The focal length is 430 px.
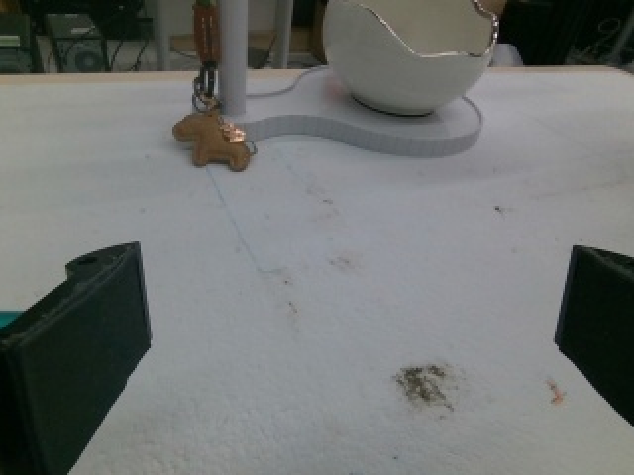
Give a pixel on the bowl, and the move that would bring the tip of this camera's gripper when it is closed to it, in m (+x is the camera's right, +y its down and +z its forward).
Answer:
(409,50), offset (0.056, -0.136, 0.182)

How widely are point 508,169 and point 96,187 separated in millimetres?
290

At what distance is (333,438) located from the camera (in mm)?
150

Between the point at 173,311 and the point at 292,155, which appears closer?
the point at 173,311

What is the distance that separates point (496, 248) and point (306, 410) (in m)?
0.154

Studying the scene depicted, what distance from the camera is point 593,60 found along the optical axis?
308.2 cm

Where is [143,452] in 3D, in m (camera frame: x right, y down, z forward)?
(-0.056, 0.070, 0.137)

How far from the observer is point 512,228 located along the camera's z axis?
270mm

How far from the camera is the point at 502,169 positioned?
13.11 inches

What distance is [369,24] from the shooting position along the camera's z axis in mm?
298

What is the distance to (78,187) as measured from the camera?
0.242 m

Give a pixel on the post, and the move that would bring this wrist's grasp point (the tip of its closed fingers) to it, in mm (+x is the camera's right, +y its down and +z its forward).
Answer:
(232, 50), offset (-64, -133, 172)

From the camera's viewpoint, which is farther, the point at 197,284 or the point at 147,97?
the point at 147,97

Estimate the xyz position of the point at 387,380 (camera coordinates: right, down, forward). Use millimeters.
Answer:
(28, 57, 171)

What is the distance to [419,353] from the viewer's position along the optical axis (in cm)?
18.4

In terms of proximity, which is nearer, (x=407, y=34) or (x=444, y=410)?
(x=444, y=410)

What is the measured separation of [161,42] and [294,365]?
181.4cm

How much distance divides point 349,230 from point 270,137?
0.117m

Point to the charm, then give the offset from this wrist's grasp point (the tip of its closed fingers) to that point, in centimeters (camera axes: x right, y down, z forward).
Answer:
(212, 141), offset (-7.6, -7.1, 16.8)

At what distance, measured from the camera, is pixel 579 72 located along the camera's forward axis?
61.1 cm
